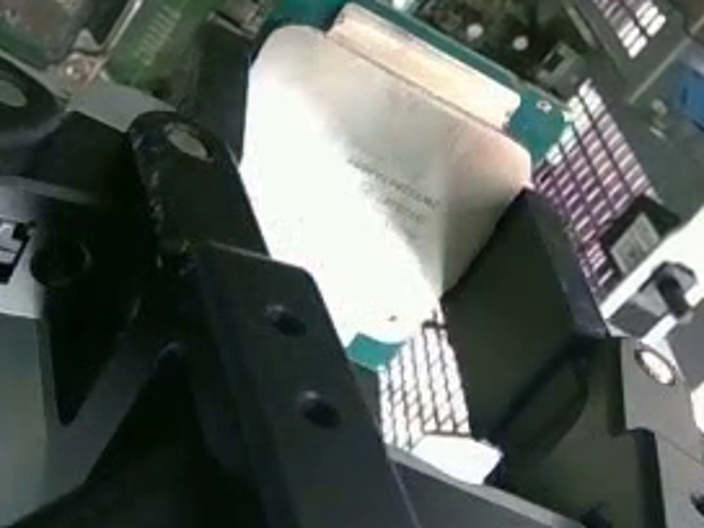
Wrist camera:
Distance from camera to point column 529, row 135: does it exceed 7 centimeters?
Yes.
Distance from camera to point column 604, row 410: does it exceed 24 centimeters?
No.
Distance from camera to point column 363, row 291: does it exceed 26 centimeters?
No.
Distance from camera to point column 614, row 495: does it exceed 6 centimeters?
Yes.
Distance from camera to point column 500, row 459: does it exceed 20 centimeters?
No.
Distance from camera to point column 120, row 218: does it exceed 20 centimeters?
No.
